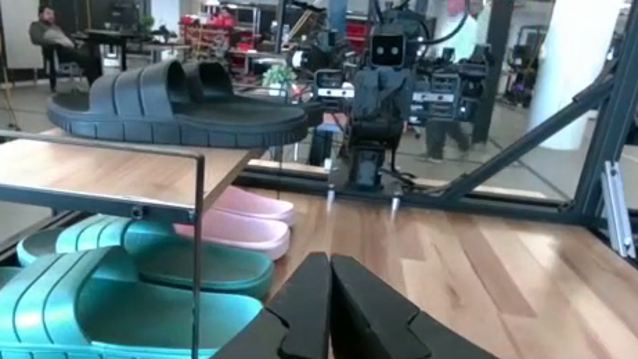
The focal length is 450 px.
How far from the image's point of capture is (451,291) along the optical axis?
1.623 feet

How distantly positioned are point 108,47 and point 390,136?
13.642ft

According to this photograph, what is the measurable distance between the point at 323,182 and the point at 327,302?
27.73 inches

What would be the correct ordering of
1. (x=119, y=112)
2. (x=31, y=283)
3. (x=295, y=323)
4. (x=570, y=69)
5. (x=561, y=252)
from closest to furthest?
1. (x=295, y=323)
2. (x=31, y=283)
3. (x=119, y=112)
4. (x=561, y=252)
5. (x=570, y=69)

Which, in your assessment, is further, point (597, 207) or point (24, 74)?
point (24, 74)

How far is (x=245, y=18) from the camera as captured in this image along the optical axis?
419.3 centimetres

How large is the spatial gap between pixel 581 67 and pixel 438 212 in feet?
12.137

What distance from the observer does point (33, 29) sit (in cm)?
380.6

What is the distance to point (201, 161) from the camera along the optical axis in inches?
10.25

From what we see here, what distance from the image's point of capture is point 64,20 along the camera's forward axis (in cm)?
397.6

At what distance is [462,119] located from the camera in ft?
1.826

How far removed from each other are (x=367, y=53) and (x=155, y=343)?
0.446 meters

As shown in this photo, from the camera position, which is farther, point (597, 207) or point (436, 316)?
point (597, 207)

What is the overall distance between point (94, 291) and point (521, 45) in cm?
437.0

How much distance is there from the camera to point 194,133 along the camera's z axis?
398mm

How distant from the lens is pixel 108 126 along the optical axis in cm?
38.9

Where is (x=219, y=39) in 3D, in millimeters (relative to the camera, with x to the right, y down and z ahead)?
(-933, -1297, 4173)

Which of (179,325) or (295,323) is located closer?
(295,323)

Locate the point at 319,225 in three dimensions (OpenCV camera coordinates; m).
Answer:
(-0.001, 0.065, 0.637)

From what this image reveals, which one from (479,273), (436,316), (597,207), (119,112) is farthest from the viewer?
(597,207)

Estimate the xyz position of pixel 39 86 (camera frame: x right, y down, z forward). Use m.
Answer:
(-2.584, -0.857, 4.015)

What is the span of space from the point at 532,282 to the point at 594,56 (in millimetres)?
3860

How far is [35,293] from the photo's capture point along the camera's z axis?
1.033 feet
